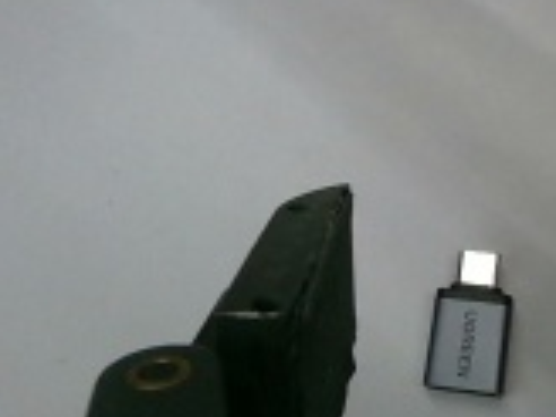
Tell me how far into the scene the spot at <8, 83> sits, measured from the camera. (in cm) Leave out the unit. 18.8
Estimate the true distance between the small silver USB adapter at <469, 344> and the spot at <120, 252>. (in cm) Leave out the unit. 7.5
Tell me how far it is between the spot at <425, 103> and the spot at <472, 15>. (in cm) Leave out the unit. 2.4
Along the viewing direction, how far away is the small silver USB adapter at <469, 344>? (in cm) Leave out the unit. 12.8
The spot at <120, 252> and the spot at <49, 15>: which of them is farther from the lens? spot at <49, 15>
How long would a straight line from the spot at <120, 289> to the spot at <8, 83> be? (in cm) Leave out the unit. 6.2
